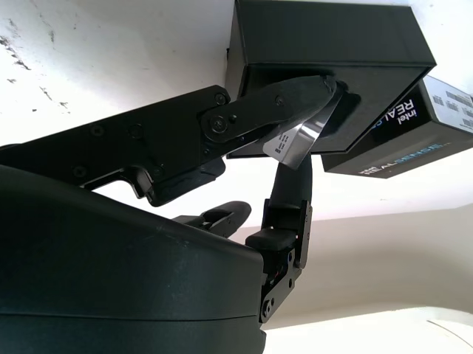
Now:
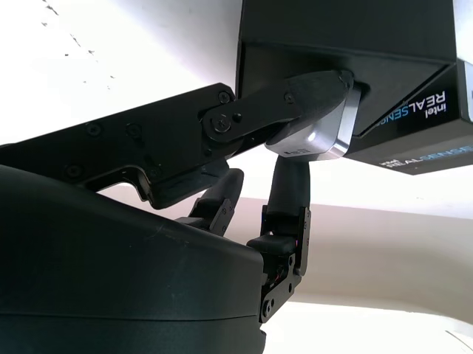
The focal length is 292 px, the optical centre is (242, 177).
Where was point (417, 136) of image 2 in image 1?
[394, 142]
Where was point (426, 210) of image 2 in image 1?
[389, 210]
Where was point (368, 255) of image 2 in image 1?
[344, 264]
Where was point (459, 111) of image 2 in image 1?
[429, 114]
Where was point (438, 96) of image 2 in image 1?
[406, 104]
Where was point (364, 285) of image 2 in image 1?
[347, 294]
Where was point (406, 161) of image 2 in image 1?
[382, 167]
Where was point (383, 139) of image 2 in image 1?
[364, 149]
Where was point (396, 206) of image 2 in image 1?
[362, 212]
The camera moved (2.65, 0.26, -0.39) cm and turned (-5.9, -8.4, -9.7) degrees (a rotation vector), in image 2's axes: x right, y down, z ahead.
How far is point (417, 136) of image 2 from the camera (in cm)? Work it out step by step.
Same point in image 1: (394, 142)
Lens distortion: small
Without the rotation = (394, 142) rotated by (5.9, 8.4, 9.7) degrees = (463, 139)
Parallax in x = 463 − 417 = 46 px
Pixels from centre = 463 − 242 = 221 px
Depth = (focal length × move right − pixels from centre × move ahead) ÷ parallax = (292 × 2.65 − 221 × (-0.39)) ÷ 46 = (773.8 − (-86.19)) ÷ 46 = 859.99 ÷ 46 = 18.7 cm
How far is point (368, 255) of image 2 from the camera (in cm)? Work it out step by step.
Same point in image 1: (344, 264)
Lens distortion: small
Without the rotation = (344, 264) rotated by (5.9, 8.4, 9.7) degrees = (376, 256)
Parallax in x = 376 − 368 = 8 px, too small to triangulate
Estimated depth ≈ 95.7 cm
